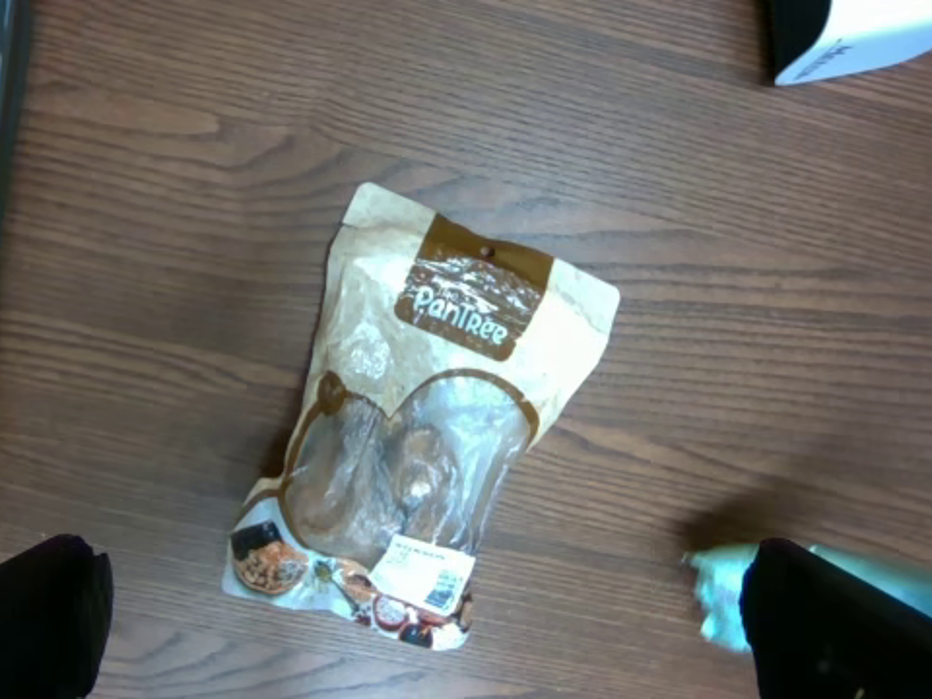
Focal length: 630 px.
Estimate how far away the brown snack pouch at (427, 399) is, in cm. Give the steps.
True size ≈ 21.5 cm
Endpoints: (341, 614), (491, 241)
Size in the image = √((491 − 341)² + (614 − 241)²) = 402 px
Depth = focal length × true size / size in the image = 630 × 21.5 / 402 = 33.7 cm
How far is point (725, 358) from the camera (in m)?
0.366
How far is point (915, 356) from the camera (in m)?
0.376
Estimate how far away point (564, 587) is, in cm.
37.3
